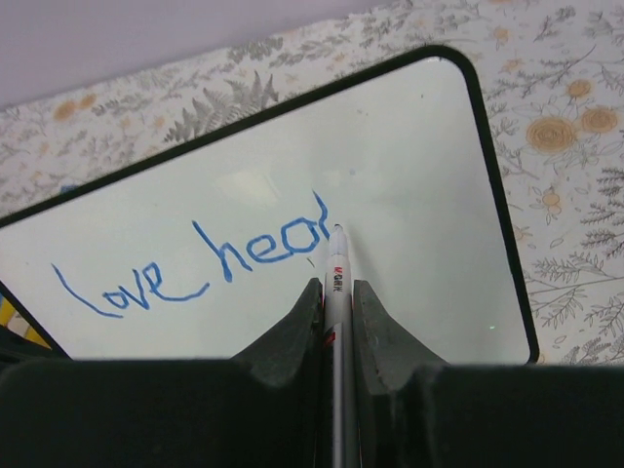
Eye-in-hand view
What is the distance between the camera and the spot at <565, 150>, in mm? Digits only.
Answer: 346
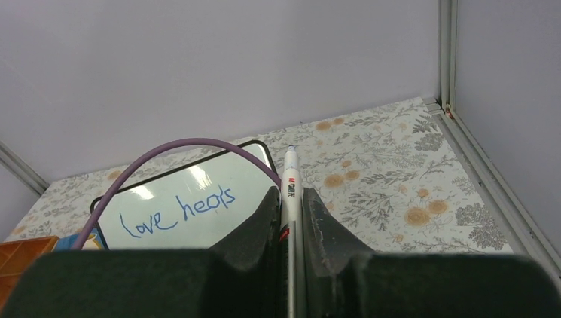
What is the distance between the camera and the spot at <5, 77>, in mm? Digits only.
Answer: 801
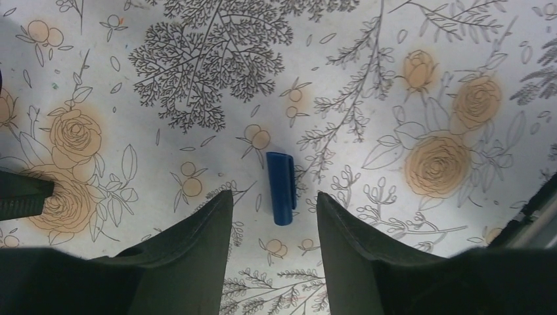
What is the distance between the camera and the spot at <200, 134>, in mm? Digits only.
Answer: 152
